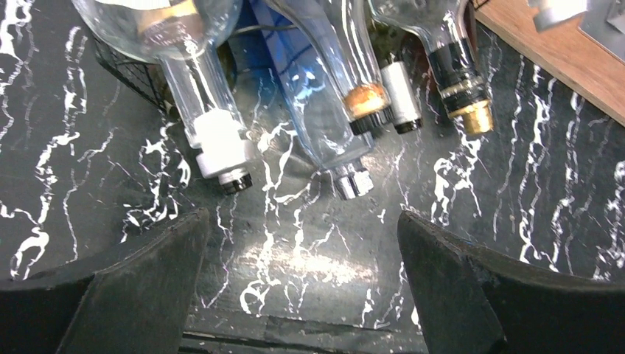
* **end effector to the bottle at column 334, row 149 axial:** 5 inches.
